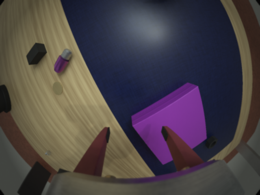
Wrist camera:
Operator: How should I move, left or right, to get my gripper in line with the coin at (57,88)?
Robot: left
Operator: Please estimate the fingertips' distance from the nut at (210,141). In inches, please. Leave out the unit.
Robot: 9.2
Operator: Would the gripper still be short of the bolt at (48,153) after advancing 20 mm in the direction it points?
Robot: Yes
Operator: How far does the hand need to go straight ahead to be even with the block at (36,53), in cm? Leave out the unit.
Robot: 3.6
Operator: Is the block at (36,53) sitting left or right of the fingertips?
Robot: left
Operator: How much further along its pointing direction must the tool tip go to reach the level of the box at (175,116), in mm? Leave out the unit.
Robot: 28
